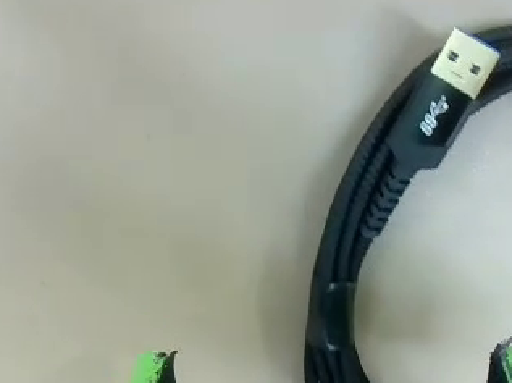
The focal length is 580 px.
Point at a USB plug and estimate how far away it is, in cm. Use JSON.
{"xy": [438, 109], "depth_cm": 13.7}
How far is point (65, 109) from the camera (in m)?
0.154
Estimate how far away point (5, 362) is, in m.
0.171
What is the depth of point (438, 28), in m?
0.155
